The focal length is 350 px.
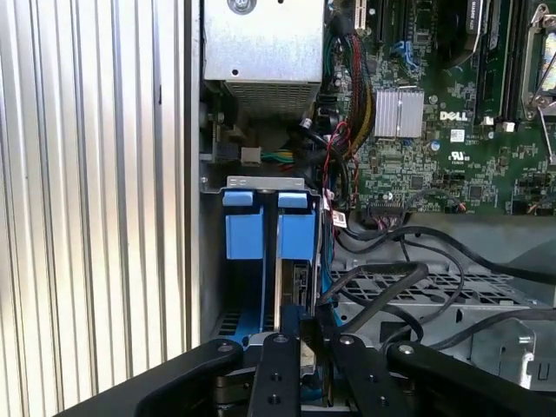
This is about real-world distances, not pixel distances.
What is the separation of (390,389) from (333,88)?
11.39 inches

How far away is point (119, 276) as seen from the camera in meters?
0.356

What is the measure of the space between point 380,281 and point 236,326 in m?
0.141

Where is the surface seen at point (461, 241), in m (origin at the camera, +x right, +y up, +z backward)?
(0.190, -0.029, -0.352)

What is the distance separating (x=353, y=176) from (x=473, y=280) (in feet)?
0.490

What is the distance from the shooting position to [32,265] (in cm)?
35.1

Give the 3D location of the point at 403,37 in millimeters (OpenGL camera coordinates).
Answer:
(115, 160, -310)

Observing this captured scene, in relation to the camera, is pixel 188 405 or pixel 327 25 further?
pixel 327 25

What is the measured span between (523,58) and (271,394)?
36.7cm

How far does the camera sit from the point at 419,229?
339 mm

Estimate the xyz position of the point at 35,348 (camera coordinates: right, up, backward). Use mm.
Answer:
(-256, -144, -359)

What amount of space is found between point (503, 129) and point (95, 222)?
405mm

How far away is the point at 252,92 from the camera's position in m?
0.207

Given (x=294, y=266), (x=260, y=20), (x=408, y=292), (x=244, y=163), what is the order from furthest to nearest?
(x=408, y=292), (x=244, y=163), (x=294, y=266), (x=260, y=20)

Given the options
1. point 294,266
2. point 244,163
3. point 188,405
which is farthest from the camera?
point 244,163

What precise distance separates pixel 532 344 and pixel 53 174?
418 millimetres

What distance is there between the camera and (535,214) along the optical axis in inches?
13.21

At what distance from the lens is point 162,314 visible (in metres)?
0.362

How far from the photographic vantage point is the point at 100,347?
1.187 feet

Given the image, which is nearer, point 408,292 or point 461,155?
point 408,292

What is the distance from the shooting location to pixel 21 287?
0.353m

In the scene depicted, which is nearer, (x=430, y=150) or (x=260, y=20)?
(x=260, y=20)

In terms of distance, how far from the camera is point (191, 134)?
180 millimetres
